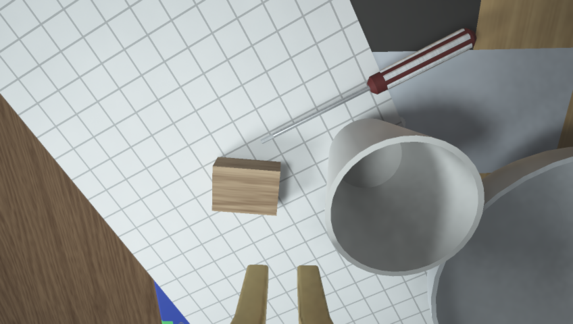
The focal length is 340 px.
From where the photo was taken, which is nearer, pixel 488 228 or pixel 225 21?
pixel 225 21

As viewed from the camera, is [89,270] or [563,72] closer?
[563,72]

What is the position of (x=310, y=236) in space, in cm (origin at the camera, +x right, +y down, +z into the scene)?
(2.0, 6.1, 27.8)

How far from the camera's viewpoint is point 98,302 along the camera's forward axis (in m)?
1.213

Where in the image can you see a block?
(245, 185)

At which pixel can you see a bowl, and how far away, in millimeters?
(514, 250), 277 millimeters

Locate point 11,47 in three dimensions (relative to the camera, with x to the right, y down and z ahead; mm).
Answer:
(-183, -76, 227)

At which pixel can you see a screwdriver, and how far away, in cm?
(401, 71), 21.8 cm

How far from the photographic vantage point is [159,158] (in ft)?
0.834

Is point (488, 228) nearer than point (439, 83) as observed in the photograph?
No

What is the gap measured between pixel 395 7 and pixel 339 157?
0.110m

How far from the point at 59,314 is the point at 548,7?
1560mm

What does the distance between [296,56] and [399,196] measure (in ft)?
0.390

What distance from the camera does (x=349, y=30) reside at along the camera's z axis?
0.223 meters

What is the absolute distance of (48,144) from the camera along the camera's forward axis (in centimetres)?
25.1

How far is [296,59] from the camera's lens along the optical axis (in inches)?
9.03

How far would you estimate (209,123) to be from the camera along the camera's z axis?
245 millimetres

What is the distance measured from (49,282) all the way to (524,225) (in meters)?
1.413

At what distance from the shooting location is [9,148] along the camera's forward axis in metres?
1.012

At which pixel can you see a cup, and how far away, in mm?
(399, 198), 234 mm

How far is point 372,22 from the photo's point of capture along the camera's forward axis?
221 millimetres
